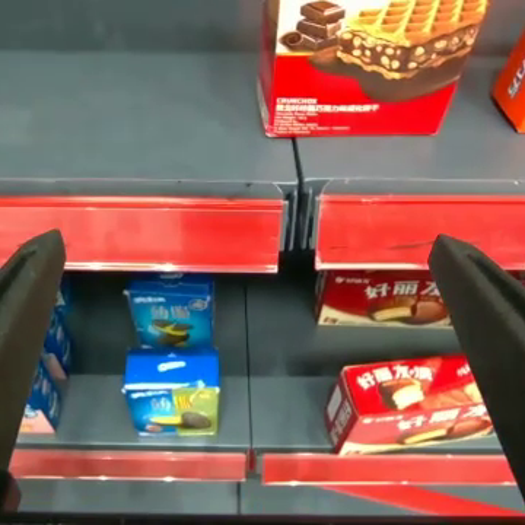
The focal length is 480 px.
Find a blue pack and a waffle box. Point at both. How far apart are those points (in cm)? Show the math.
Blue pack: pixel (168, 296), depth ≈ 53.2 cm
Waffle box: pixel (404, 403), depth ≈ 46.4 cm
Offset across the image ≈ 25.6 cm
Depth offset = 53.2 - 46.4 = 6.8 cm
Distance = sqrt(offset across the image^2 + depth offset^2) = sqrt(25.6^2 + 6.8^2) = 26.5 cm
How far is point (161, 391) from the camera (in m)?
0.461
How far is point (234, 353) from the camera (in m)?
0.624
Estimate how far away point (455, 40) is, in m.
0.217
